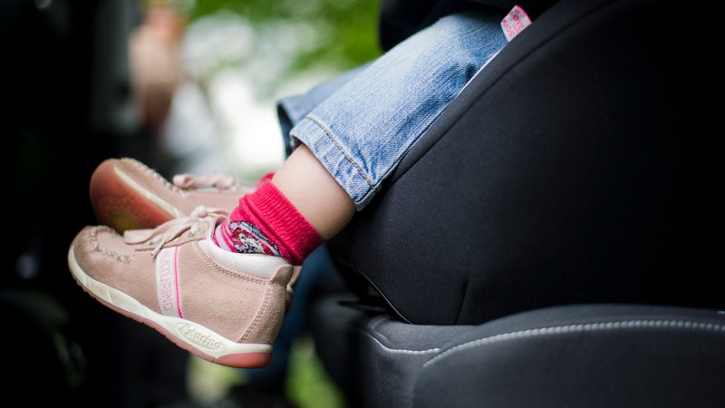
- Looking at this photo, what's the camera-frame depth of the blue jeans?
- 67.6 centimetres
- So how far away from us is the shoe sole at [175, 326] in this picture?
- 69.4 centimetres
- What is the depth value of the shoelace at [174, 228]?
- 71.6 centimetres
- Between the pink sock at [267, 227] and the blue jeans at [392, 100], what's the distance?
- 12.4 centimetres
